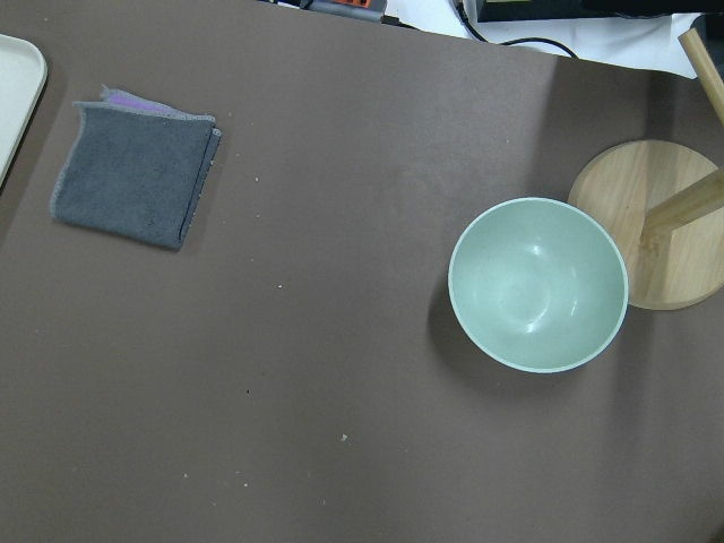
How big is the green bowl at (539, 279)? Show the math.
Real span ~ 13.3 cm
Opposite edges: (448, 285), (627, 285)
Span in pixels = 627 - 448 = 179 px
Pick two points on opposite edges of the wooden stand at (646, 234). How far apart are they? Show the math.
Real span ~ 14.8 cm
Opposite edges: (646, 140), (646, 308)
Span in pixels = 308 - 140 = 168 px
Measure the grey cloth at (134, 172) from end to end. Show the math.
Real span ~ 12.9 cm
Opposite edges: (119, 234), (152, 102)
Span in pixels = sqrt((152 - 119)**2 + (234 - 102)**2) = 136 px
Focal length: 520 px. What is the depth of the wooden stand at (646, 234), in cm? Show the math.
Depth = focal length * real span / span in pixels = 520 * 14.8 / 168 = 45.8 cm
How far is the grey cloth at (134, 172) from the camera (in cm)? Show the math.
Depth = focal length * real span / span in pixels = 520 * 12.9 / 136 = 49.3 cm
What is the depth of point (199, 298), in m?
0.456
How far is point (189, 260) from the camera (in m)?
0.462
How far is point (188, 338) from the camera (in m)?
0.449
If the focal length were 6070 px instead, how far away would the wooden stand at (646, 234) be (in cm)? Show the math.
Depth = focal length * real span / span in pixels = 6070 * 14.8 / 168 = 534.7 cm
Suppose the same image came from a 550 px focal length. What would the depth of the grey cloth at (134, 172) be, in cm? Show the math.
Depth = focal length * real span / span in pixels = 550 * 12.9 / 136 = 52.2 cm
